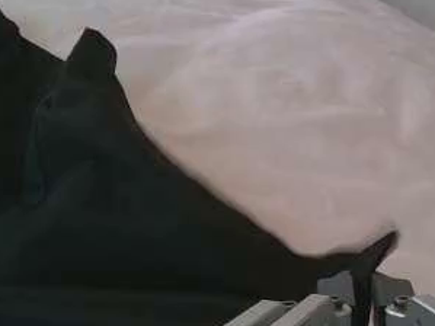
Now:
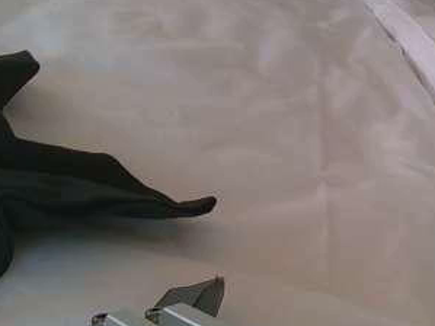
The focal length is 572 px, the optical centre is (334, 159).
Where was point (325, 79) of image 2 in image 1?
out of view
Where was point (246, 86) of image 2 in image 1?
[393, 162]
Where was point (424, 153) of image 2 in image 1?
out of view
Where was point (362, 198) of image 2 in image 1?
out of view
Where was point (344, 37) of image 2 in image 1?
out of view
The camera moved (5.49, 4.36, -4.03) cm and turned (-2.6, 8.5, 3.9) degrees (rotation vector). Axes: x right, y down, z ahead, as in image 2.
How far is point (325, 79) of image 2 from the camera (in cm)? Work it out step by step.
Match in image 1: out of view, so can't triangulate
Estimated depth ≈ 59.6 cm
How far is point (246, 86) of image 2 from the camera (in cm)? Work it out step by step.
Match in image 1: (393, 162)
Lens distortion: small
Without the rotation = (393, 162) rotated by (2.6, -8.5, -3.9) degrees = (307, 135)
Disparity in x = 307 − 246 = 61 px
Pixels from centre = 307 − 334 = -27 px
Depth = (focal length × move right − pixels from centre × move ahead) ÷ disparity = (572 × 5.49 − (-27) × (-4.03)) ÷ 61 = (3140.28 − 108.81) ÷ 61 = 3031.47 ÷ 61 = 49.7 cm
